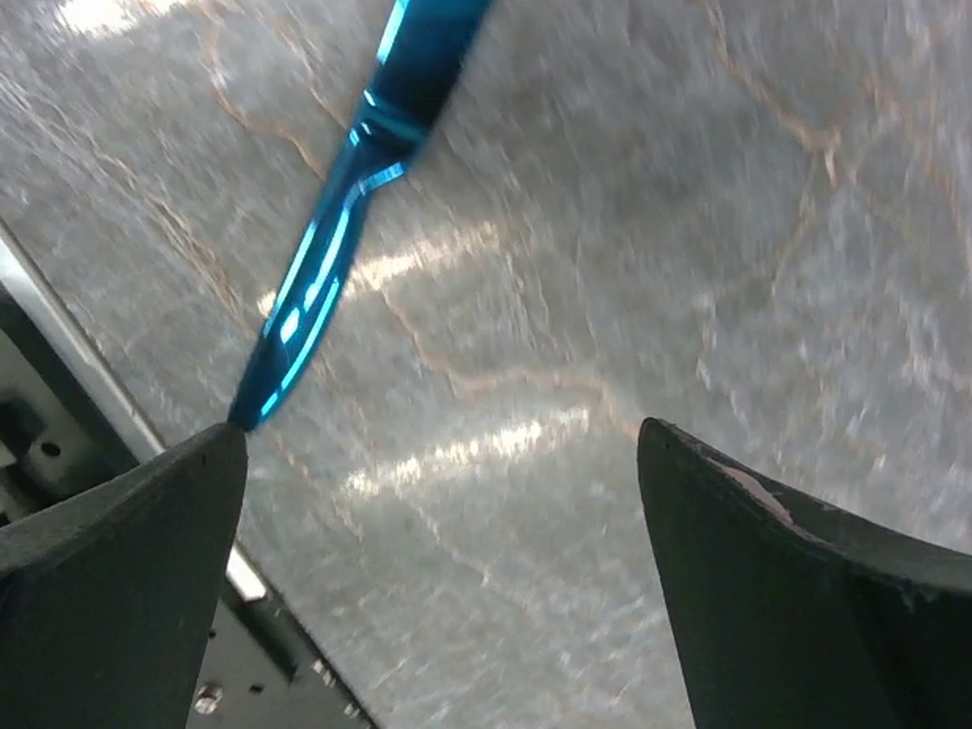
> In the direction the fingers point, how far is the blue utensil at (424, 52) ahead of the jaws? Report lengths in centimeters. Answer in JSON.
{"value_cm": 8.1}
